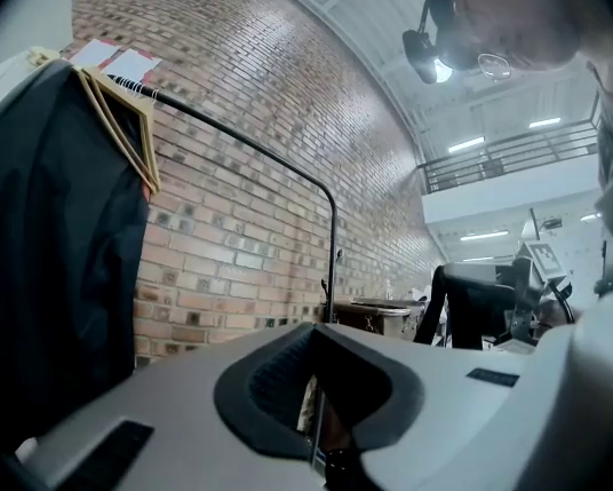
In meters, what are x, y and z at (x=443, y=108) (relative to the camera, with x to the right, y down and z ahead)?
(4.207, -4.224, 3.532)

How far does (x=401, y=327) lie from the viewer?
2.226 ft

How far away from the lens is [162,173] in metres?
0.499

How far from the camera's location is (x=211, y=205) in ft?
2.034

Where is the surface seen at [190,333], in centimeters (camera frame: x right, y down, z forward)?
(-41.6, 31.8, 52.2)

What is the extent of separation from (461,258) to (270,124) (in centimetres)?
651.0

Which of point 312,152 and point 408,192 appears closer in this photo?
point 312,152

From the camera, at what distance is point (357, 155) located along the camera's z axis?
1483mm

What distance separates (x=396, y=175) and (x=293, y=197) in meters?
2.115

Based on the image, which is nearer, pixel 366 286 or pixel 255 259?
pixel 255 259

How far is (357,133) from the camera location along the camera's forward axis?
1.563 meters

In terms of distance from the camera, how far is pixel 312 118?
109.7 cm

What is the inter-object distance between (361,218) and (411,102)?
5.341 metres

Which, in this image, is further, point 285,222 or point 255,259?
point 285,222

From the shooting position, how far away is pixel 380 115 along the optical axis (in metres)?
2.355

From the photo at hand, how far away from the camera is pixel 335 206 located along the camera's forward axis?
2.508ft

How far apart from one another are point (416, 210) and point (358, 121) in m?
2.159
